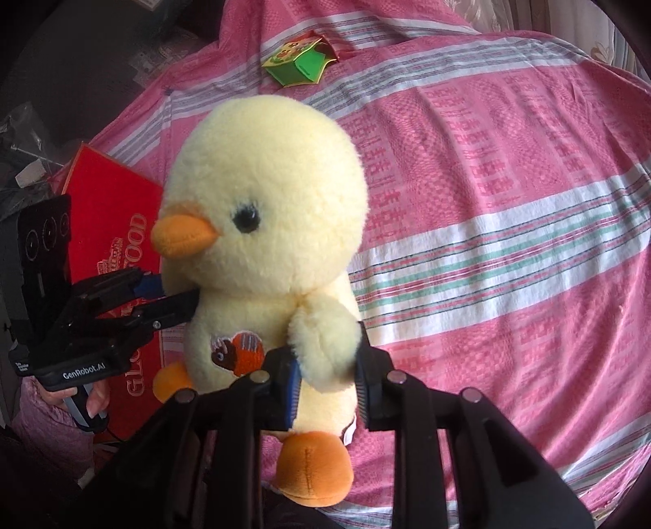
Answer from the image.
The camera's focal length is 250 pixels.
quick q: the point at (279, 91) farther from cam than the point at (204, 366)? Reply YES or NO. YES
Using depth, how far is the point at (333, 78) from the point at (474, 348) (meters)? Roughly is fine. 0.37 m
Can you estimate how far the point at (433, 362) is from the point at (204, 366) (meters)? Roughly is fine. 0.16 m
Quick one: the point at (474, 348) or the point at (197, 181), which is farther out from the camera? The point at (474, 348)
depth from camera for the point at (333, 78)
In meters, please. Roughly is fine. 0.28 m
How far does the point at (433, 362) lie from the point of view of this shot (meters)? Roughly is fine. 0.17 m
How far back from the lens is the point at (459, 337) (meters)? Roughly is fine. 0.16 m
